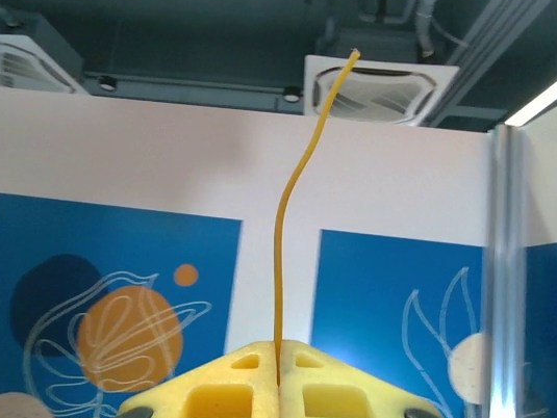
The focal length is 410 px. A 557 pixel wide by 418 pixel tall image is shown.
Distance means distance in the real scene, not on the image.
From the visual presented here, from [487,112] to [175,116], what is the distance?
11.557 ft

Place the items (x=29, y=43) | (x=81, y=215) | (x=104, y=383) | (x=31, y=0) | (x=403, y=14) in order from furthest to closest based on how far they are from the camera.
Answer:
(x=31, y=0) → (x=29, y=43) → (x=403, y=14) → (x=81, y=215) → (x=104, y=383)

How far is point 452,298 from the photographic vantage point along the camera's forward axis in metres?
0.62

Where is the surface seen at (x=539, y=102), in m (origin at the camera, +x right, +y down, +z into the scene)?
(1.621, -0.661, 2.551)

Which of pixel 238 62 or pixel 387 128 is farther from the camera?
pixel 238 62

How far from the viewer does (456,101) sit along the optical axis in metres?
3.26

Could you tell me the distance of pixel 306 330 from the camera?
61.2cm

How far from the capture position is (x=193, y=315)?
0.62 meters

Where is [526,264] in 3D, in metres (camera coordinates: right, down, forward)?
(0.351, 0.079, 0.579)

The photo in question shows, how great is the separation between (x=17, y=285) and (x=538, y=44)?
3338 millimetres

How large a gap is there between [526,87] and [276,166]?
11.211 feet

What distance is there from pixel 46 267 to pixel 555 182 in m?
0.75

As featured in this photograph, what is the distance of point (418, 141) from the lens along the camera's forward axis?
0.67 meters

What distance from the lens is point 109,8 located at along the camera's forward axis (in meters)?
3.24

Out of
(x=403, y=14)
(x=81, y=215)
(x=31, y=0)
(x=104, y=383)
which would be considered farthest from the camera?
(x=31, y=0)

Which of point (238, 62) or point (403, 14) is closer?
point (403, 14)

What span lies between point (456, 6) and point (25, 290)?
278.5 cm

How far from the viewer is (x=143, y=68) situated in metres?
3.44

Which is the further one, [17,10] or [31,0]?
[31,0]

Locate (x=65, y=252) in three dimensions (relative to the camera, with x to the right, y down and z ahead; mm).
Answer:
(-340, 69, 643)

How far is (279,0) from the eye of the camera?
10.102 ft

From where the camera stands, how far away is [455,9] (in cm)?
256.1

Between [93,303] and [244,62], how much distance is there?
3143 mm
